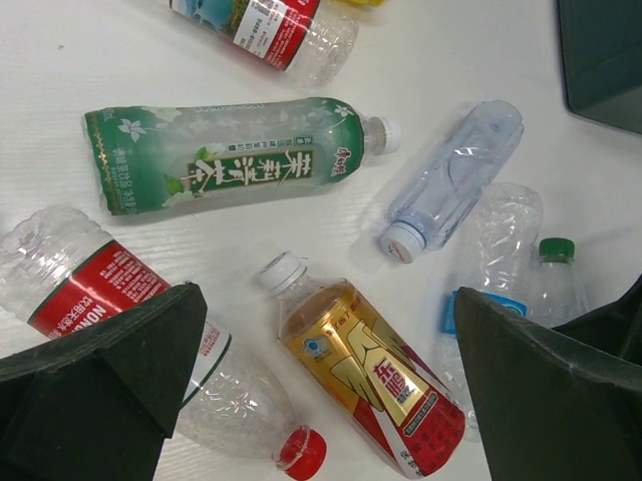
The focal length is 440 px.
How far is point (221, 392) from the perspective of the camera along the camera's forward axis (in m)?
0.250

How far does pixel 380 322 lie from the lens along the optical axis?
0.984 ft

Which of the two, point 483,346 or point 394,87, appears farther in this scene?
point 394,87

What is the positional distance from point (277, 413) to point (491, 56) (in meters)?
0.420

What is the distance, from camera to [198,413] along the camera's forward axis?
245 millimetres

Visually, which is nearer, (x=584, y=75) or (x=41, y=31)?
(x=41, y=31)

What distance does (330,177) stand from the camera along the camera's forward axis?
31.5cm

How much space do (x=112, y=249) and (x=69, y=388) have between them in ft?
0.603

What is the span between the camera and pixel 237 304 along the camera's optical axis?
321 mm

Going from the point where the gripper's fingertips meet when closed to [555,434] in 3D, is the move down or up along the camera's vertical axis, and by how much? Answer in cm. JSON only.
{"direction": "down", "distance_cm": 1.8}

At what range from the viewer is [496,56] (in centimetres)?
46.7

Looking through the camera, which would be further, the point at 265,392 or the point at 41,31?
the point at 41,31

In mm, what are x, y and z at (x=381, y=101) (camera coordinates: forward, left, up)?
(397, -56, 127)

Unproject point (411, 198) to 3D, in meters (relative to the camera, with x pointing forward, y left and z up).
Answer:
(0.355, -0.075, 0.034)

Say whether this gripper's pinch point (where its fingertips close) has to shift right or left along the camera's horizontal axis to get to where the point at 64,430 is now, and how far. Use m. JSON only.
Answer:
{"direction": "left", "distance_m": 0.047}

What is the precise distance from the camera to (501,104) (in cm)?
39.2

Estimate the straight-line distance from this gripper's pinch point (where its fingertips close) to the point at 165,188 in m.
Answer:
0.153

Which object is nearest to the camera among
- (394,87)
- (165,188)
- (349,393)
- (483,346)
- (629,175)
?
(483,346)

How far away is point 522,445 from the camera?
0.092 metres

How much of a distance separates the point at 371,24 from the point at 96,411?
40.5cm

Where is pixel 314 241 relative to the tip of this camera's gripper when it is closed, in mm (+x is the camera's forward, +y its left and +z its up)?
(202, 7, 18)

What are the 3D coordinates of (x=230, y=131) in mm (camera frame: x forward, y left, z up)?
(271, 56, 67)

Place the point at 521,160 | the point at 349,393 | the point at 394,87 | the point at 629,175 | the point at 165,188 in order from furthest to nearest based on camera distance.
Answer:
the point at 629,175 > the point at 521,160 > the point at 394,87 > the point at 349,393 > the point at 165,188

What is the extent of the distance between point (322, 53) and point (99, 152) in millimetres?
170

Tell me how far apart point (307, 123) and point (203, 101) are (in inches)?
3.60

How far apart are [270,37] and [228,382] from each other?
0.767 ft

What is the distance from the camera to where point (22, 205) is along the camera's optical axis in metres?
0.276
